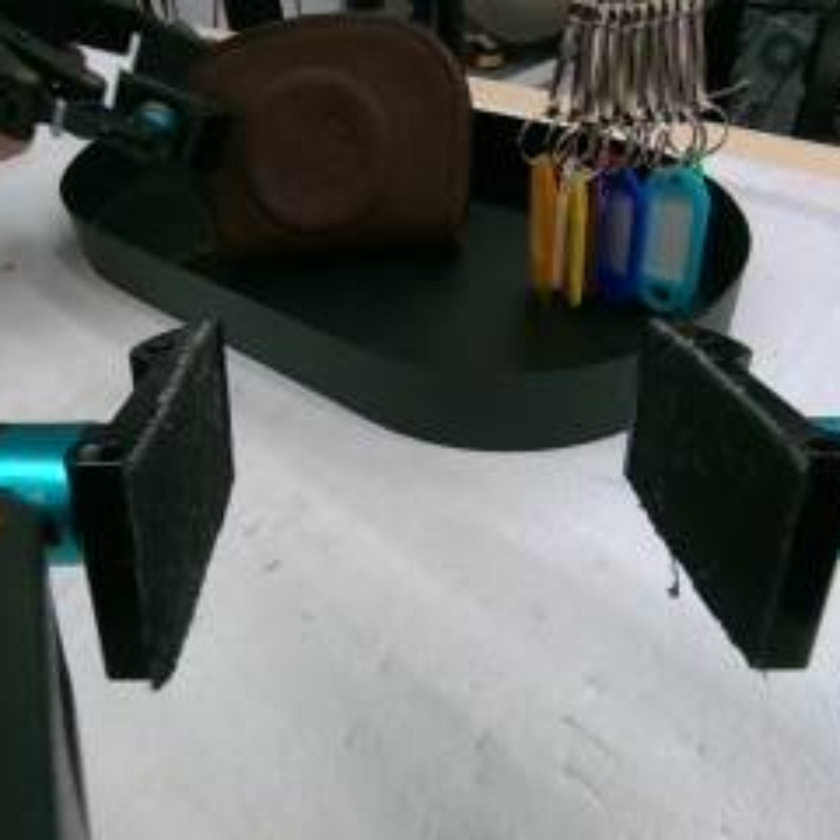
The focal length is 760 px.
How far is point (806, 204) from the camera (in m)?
0.302
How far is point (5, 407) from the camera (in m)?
0.268
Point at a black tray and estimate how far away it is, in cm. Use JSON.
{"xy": [418, 334], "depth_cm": 26.7}
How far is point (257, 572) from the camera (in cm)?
20.2
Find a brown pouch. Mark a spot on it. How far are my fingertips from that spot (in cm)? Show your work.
Where the fingertips would meet: pixel (430, 477), depth ~ 11.2 cm
Brown pouch: pixel (341, 89), depth ~ 26.9 cm
Forward = object depth - fingertip depth = 26.9 - 11.2 = 15.7 cm
Right of the fingertips ~ -1.9 cm
Down from the fingertips ~ -12.6 cm
Distance = sqrt(forward**2 + right**2 + down**2) = sqrt(15.7**2 + (-1.9)**2 + (-12.6)**2) = 20.2 cm
